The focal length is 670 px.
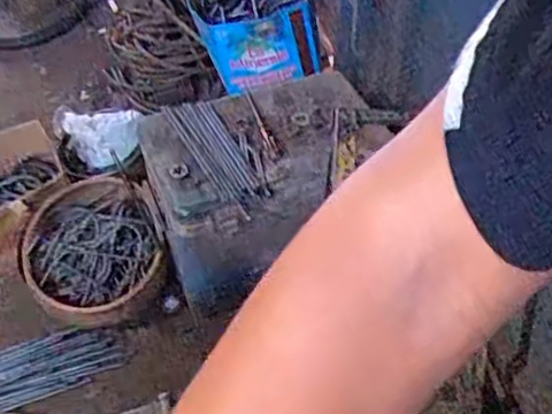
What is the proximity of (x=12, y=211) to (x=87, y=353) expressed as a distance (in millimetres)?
362

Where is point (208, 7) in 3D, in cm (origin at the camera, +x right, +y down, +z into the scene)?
(-21.0, -62.2, 208.7)

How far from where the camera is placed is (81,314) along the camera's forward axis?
1416 millimetres

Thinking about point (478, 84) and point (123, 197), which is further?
point (123, 197)

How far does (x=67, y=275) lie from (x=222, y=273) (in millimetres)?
333

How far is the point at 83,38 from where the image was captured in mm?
2346

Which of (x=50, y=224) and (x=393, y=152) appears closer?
(x=393, y=152)

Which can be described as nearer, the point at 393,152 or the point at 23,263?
the point at 393,152

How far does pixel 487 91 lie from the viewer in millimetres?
222

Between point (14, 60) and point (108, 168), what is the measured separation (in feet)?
2.594

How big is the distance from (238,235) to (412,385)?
1092 mm

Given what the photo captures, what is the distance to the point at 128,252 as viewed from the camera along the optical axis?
144.7 centimetres

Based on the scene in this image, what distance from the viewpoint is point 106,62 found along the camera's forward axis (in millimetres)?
2121

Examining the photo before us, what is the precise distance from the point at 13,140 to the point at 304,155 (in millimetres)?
752

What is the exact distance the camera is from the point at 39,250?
1.459m

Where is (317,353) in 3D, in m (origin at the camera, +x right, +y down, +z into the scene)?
(0.015, 0.053, 0.243)

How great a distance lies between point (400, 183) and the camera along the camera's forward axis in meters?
0.253

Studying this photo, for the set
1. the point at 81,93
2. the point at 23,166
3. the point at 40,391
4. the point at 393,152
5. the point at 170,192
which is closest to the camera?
the point at 393,152

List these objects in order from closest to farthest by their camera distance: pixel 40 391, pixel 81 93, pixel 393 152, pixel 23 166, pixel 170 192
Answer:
pixel 393 152
pixel 170 192
pixel 40 391
pixel 23 166
pixel 81 93

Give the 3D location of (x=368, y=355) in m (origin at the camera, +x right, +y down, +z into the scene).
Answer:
(0.034, 0.055, 0.246)

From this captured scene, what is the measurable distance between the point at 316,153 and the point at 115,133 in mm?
624

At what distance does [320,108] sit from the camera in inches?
56.90

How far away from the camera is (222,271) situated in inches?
56.09
